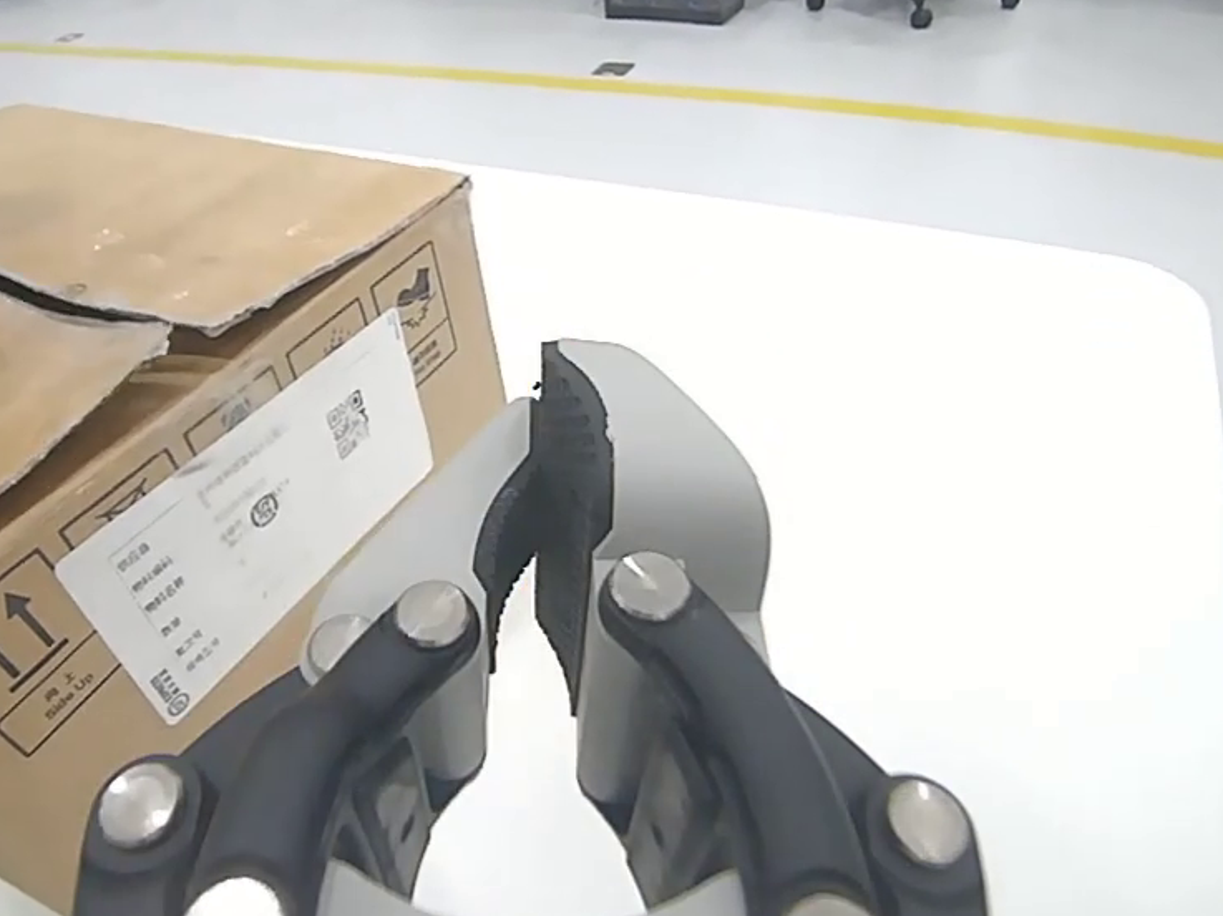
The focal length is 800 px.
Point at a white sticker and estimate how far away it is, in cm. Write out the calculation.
Pixel: (216, 553)
Edges: (108, 647), (420, 409)
Size in the image = sqrt((420 - 108)^2 + (647 - 409)^2) = 392 px
Real size ≈ 11.9 cm
Depth = focal length * real size / size in the image = 800 * 11.9 / 392 = 24.3 cm
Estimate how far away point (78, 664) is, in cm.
21.6
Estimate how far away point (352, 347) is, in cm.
26.2
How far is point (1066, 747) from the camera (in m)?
0.277
